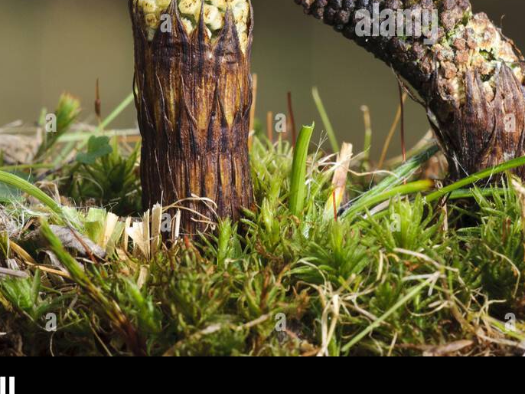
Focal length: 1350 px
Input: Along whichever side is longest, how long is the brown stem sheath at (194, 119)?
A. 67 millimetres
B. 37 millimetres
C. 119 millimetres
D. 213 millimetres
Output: B
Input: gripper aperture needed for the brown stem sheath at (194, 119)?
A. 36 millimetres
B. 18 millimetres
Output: B
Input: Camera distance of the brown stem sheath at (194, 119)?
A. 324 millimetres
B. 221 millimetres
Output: B
